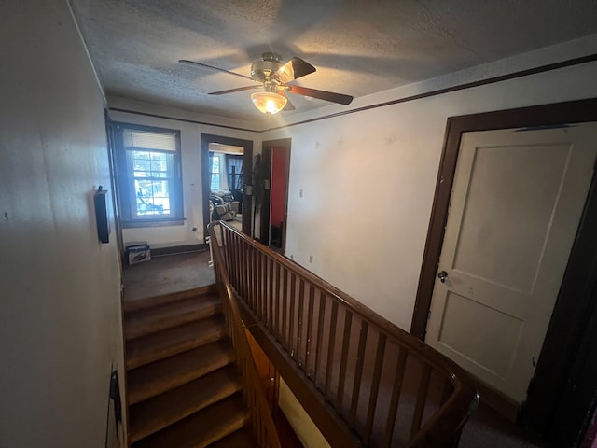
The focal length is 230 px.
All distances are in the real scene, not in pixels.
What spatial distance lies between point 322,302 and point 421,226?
48.5 inches

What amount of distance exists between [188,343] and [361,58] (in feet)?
9.70

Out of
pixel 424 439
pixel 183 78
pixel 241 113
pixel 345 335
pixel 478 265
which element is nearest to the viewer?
pixel 424 439

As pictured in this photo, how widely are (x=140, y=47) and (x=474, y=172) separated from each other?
2.64 metres

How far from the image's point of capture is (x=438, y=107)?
1.93 metres

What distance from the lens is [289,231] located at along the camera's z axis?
389cm

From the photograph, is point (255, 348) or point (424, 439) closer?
point (424, 439)

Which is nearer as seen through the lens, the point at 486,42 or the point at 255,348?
the point at 486,42

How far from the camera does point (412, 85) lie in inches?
81.8

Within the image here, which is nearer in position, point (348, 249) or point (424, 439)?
point (424, 439)

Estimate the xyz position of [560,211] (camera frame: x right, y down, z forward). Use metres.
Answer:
(1.56, -0.07, 1.37)

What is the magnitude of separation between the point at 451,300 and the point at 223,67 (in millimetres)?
2699

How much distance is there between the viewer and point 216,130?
12.9ft

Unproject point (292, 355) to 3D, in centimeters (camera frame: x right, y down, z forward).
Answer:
(-5, 103, 180)

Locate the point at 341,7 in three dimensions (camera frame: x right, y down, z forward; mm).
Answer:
(217, -1082, 1152)

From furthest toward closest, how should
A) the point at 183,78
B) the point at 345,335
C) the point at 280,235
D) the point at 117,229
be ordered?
1. the point at 280,235
2. the point at 117,229
3. the point at 183,78
4. the point at 345,335

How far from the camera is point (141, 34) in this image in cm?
151

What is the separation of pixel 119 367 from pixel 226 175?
27.0 feet

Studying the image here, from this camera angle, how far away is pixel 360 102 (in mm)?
2535

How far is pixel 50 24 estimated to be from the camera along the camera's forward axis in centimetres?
77

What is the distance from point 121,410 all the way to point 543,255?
2951 mm

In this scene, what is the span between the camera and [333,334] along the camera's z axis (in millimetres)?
1425

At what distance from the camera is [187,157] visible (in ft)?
12.3
